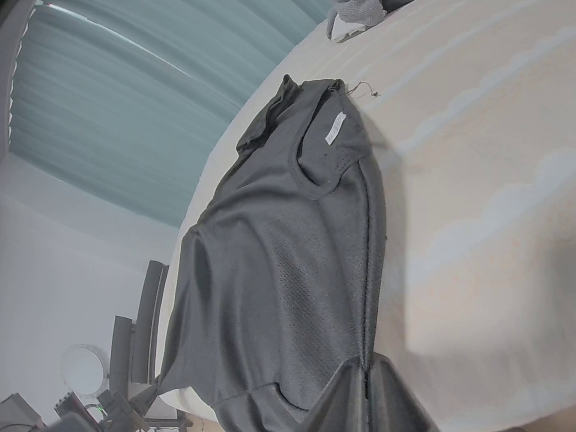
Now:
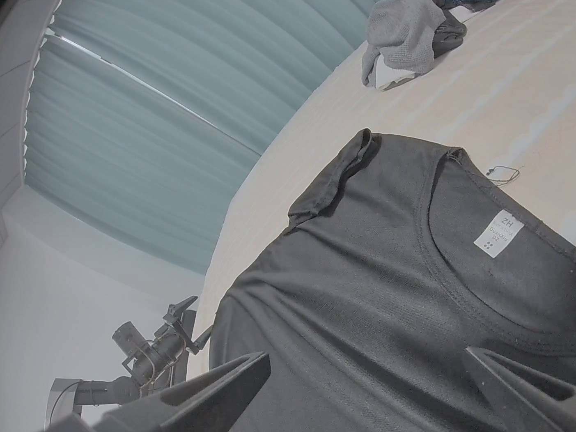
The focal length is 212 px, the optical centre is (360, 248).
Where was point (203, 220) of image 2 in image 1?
[183, 174]
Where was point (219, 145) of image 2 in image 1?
[200, 98]
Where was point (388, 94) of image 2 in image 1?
[342, 45]
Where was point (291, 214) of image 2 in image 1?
[238, 148]
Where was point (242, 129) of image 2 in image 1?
[223, 82]
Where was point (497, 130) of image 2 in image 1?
[398, 64]
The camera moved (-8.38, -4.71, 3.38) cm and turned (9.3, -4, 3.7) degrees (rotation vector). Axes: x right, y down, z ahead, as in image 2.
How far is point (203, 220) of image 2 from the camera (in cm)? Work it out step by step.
In image 1: (183, 174)
Lens distortion: too large to triangulate
Depth by eye ~ 164.8 cm
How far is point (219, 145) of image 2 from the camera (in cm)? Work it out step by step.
In image 1: (200, 98)
Lens distortion: too large to triangulate
Depth by eye ~ 125.3 cm
